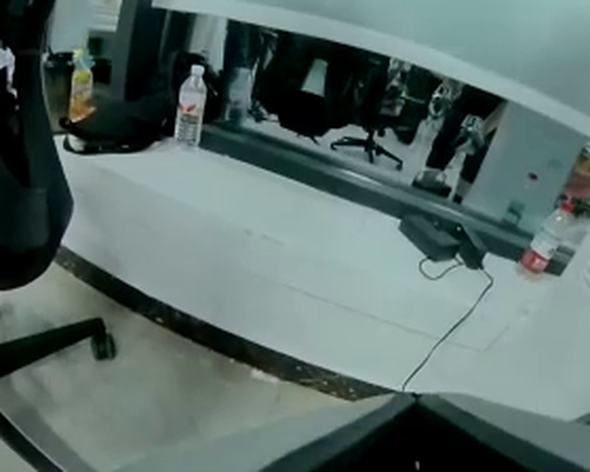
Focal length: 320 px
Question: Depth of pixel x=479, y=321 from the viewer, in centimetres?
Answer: 52.8cm

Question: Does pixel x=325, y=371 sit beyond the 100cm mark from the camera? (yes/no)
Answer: no

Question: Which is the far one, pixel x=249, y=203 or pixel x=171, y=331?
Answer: pixel x=171, y=331

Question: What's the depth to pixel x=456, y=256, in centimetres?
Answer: 64.6cm

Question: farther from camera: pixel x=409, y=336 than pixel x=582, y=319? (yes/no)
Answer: yes

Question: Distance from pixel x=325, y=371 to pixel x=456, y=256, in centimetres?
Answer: 40.9cm

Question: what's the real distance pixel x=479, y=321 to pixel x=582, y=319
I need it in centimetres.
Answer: 22.2cm

